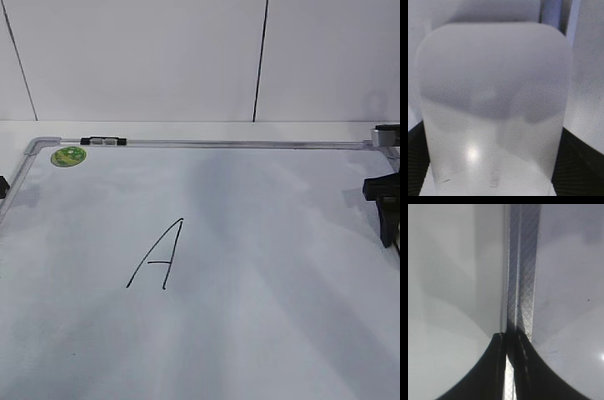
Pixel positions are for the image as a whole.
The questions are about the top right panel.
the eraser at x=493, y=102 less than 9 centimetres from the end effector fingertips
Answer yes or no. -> Yes.
